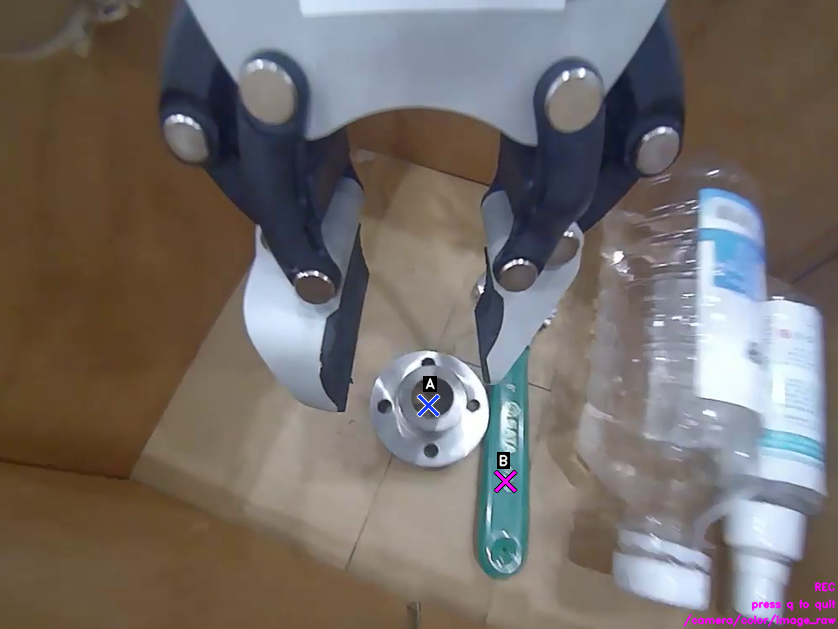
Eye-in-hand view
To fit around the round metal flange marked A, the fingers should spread 5.3 cm.
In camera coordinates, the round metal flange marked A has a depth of 18.4 cm.
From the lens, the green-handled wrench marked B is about 17.5 cm away.
